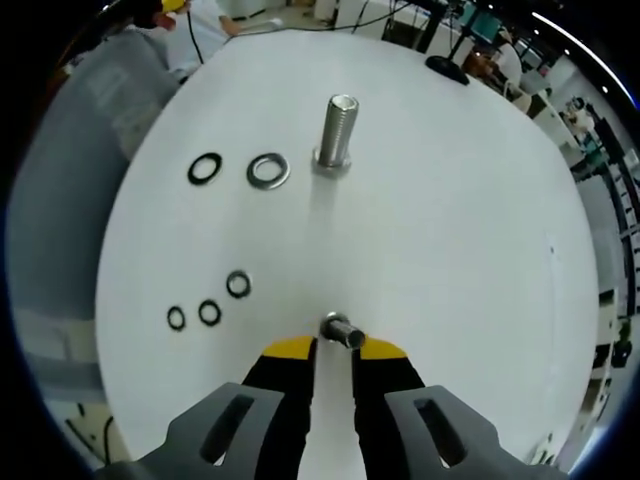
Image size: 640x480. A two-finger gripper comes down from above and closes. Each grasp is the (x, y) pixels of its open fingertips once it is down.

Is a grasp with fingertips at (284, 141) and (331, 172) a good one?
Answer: No

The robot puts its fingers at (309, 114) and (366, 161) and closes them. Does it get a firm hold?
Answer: Yes

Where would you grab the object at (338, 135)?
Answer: [[315, 121], [358, 151]]

